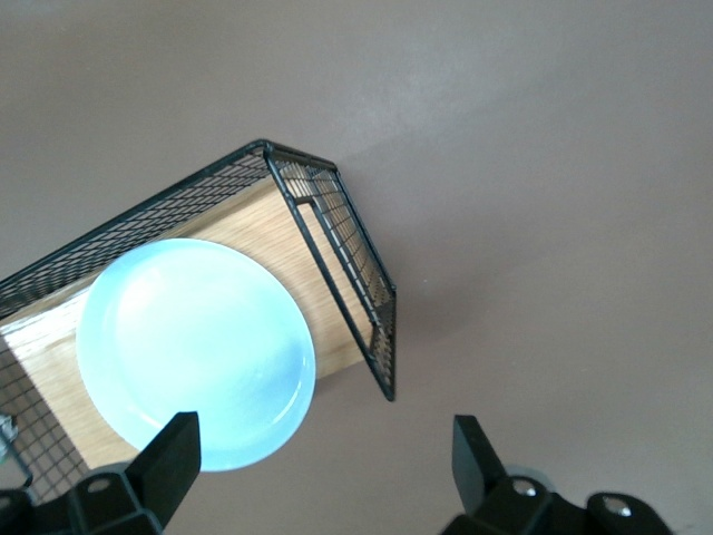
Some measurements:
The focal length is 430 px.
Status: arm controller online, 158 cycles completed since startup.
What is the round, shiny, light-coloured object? A pale blue plate
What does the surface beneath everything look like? It is a plain, smooth greyish-brown surface.
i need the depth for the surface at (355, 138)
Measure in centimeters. That's 45.4 centimetres.
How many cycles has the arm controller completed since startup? 158 cycles
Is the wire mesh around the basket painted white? No, the mesh is black.
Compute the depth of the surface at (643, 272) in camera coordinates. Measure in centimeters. Somewhere near 45.4 centimetres.
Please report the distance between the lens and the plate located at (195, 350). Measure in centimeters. It's roughly 34.4 centimetres from the lens.
